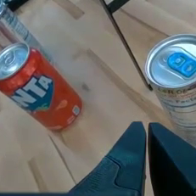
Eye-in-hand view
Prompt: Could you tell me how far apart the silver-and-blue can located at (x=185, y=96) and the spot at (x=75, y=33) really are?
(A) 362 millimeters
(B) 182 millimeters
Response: A

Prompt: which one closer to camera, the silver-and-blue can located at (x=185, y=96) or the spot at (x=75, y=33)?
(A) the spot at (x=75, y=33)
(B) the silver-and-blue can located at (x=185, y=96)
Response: B

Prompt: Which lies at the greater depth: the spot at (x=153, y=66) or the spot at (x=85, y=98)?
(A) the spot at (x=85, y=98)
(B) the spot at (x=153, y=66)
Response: A

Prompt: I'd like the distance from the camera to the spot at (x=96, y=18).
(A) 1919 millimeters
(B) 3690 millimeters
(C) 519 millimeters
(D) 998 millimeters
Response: C

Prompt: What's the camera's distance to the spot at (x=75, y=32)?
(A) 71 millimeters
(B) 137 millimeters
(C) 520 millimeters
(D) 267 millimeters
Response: C

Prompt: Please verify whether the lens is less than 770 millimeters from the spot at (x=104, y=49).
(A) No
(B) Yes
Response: B

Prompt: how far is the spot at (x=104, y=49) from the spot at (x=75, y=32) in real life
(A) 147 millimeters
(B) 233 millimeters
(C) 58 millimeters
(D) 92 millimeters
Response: D

